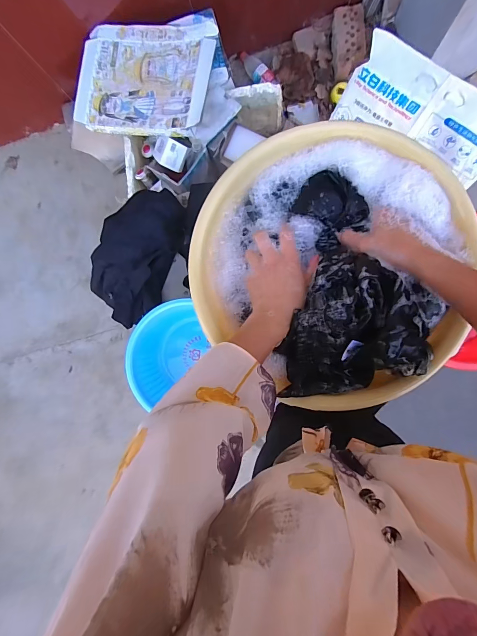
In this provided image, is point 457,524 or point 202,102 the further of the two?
point 202,102

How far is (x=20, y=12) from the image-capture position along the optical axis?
1.371m

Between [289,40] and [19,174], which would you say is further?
[19,174]

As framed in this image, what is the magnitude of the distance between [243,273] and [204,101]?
0.830 m

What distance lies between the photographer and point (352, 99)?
0.707 meters

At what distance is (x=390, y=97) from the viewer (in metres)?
0.666

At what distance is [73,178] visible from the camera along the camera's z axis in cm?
150.5

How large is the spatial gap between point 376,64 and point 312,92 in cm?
81.9

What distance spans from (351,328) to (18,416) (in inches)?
62.19

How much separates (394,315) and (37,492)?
171.5cm

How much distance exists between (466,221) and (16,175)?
1849mm

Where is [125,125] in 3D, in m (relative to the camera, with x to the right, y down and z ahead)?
(-0.386, -0.655, 1.104)

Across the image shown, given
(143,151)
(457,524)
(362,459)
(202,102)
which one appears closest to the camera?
(457,524)

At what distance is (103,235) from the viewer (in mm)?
990

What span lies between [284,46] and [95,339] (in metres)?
1.504

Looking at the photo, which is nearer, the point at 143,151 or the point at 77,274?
the point at 143,151

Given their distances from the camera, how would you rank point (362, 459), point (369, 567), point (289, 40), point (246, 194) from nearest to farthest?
point (369, 567)
point (362, 459)
point (246, 194)
point (289, 40)

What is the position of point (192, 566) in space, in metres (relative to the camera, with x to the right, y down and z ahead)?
(-0.025, 0.138, 0.181)

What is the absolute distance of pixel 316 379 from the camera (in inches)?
17.11

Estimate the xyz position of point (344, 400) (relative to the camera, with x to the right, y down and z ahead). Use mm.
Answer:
(145, 113, 446)

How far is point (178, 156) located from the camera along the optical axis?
3.638 ft

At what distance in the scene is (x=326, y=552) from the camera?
0.612 feet

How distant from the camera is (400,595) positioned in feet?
0.578
